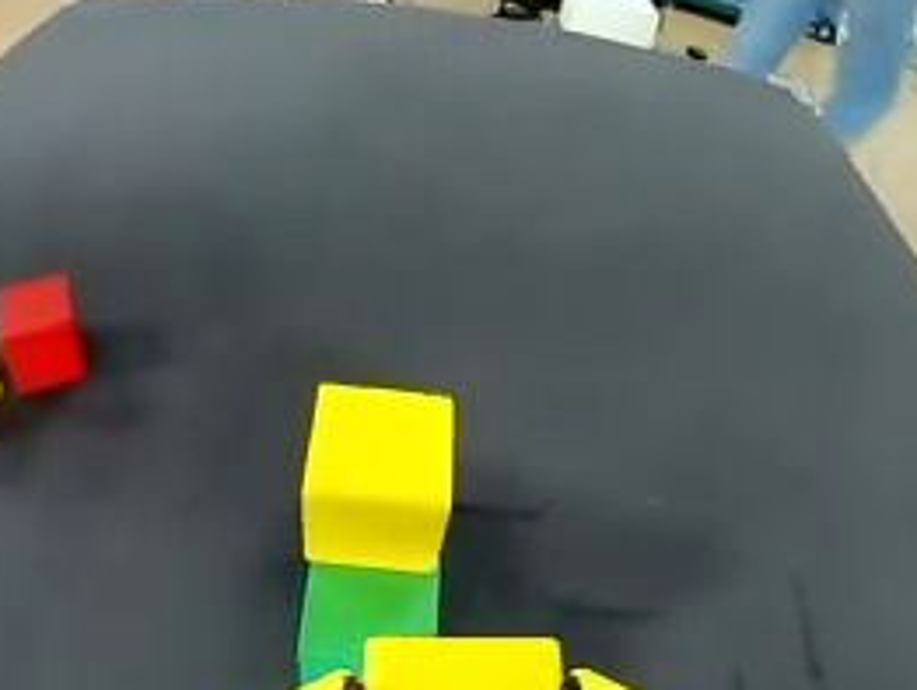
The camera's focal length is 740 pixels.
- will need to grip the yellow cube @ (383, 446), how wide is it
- 3.0 centimetres
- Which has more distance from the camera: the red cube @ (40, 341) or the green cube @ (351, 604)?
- The red cube
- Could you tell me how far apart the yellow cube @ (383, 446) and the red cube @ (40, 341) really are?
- 16.9 centimetres
